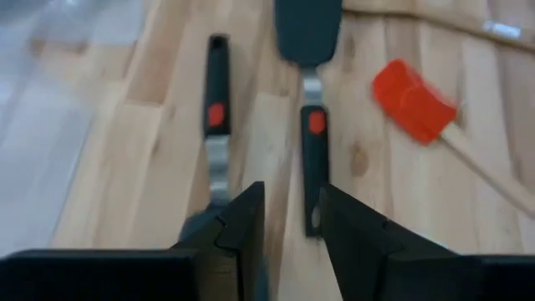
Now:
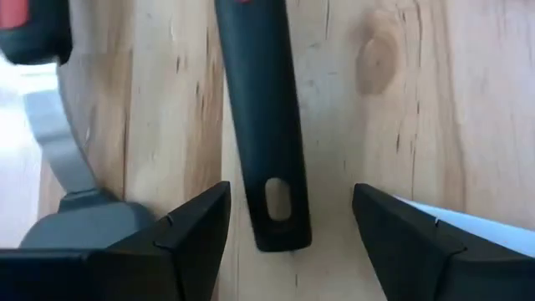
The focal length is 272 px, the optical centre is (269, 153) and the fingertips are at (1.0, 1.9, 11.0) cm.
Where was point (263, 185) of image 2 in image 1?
[312, 210]
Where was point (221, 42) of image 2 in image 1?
[302, 139]
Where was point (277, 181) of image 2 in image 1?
[316, 208]
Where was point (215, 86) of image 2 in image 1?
[288, 160]
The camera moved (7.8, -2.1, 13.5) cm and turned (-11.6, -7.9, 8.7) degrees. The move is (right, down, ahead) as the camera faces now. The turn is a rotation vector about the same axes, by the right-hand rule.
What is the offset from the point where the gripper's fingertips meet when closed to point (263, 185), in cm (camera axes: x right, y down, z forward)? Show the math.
In image 1: (312, 210)
Lens distortion: small
Corrected for the turn = (312, 210) rotated by (11.6, 7.9, -8.7) degrees = (354, 145)
Disparity in x = 354 − 263 = 91 px
Pixels from centre = 354 − 269 = 85 px
Depth = (focal length × move right − pixels from centre × move ahead) / disparity = (272 × 7.8 − 85 × 13.5) / 91 = (2121.6 − 1147.5) / 91 = 974.1 / 91 = 10.7 cm
Right of the camera = (x − centre x) × depth / focal length = (263 − 269) × 10.7 / 272 = -0.2 cm
Down from the camera = (y − centre y) × depth / focal length = (185 − 153) × 10.7 / 272 = 1.3 cm
From the fingertips = (right, down, depth) − fingertips = (-0.2, 1.3, 10.7) − (1.0, 1.9, 11.0) = (-1.2, -0.6, -0.3) cm
Between the fingers? yes
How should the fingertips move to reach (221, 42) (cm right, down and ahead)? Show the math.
In image 1: (302, 139)
Lens distortion: small
Corrected for the turn = (302, 139) rotated by (11.6, 7.9, -8.7) degrees = (336, 73)
Disparity in x = 336 − 221 = 115 px
Pixels from centre = 336 − 269 = 67 px
Depth = (focal length × move right − pixels from centre × move ahead) / disparity = (272 × 7.8 − 67 × 13.5) / 115 = (2121.6 − 904.5) / 115 = 1217.1 / 115 = 10.6 cm
Right of the camera = (x − centre x) × depth / focal length = (221 − 269) × 10.6 / 272 = -1.9 cm
Down from the camera = (y − centre y) × depth / focal length = (42 − 153) × 10.6 / 272 = -4.3 cm
From the fingertips = (right, down, depth) − fingertips = (-1.9, -4.3, 10.6) − (1.0, 1.9, 11.0) = (-2.9, -6.2, -0.4) cm
Between the fingers? no
